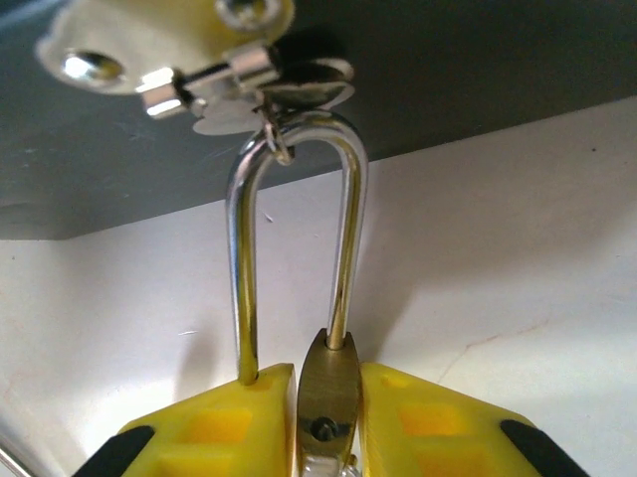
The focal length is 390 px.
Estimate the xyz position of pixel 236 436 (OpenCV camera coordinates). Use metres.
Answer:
(-0.015, 0.037, 0.072)

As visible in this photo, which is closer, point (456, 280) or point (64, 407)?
point (456, 280)

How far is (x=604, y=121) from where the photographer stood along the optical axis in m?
0.090

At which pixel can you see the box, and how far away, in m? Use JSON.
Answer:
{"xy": [478, 50], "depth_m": 0.051}

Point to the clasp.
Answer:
[269,84]

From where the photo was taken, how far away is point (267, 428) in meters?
0.063

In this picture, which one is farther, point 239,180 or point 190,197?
point 190,197

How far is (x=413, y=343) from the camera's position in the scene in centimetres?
10.3

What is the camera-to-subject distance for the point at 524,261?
0.095 meters

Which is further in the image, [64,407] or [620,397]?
[64,407]

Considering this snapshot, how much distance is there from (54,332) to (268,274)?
8.9 centimetres

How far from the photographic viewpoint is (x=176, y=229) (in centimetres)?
12.6

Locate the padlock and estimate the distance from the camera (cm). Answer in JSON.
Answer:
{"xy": [329, 383], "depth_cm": 8.5}

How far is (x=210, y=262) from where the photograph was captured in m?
0.122

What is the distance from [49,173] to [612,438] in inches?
5.16

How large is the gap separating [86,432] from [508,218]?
154mm

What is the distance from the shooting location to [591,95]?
0.078m

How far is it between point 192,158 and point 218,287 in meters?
0.055

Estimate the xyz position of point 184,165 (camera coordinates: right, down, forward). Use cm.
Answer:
(-2.7, -1.4, 7.9)

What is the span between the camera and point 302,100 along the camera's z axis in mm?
49
